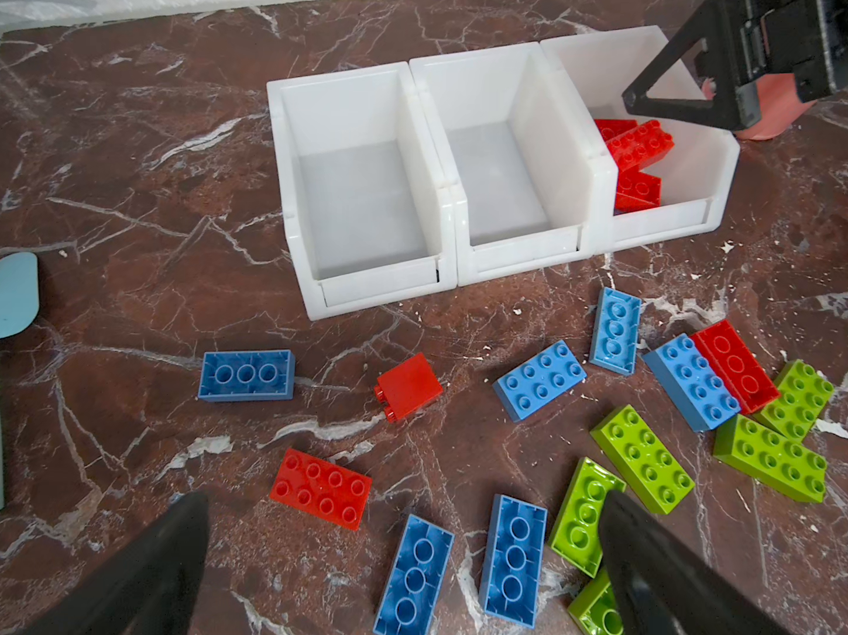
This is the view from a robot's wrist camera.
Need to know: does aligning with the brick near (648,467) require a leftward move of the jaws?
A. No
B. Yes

A. No

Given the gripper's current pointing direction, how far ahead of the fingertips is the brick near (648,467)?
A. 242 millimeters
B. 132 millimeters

B. 132 millimeters

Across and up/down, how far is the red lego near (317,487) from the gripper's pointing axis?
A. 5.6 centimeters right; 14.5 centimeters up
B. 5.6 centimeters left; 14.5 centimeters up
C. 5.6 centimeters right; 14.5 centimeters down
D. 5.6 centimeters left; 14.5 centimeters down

D. 5.6 centimeters left; 14.5 centimeters down

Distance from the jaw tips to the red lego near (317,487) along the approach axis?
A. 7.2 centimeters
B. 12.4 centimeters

B. 12.4 centimeters

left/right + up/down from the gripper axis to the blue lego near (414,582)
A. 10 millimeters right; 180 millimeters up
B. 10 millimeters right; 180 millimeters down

B. 10 millimeters right; 180 millimeters down

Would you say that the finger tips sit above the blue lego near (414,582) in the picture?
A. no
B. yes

B. yes

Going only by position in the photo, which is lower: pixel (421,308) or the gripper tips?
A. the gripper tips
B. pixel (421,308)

A. the gripper tips

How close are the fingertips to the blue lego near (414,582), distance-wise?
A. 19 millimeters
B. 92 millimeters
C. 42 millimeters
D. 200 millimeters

D. 200 millimeters

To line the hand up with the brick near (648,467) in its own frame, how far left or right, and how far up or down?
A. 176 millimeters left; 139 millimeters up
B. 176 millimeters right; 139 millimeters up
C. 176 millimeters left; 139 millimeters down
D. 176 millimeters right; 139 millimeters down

D. 176 millimeters right; 139 millimeters down

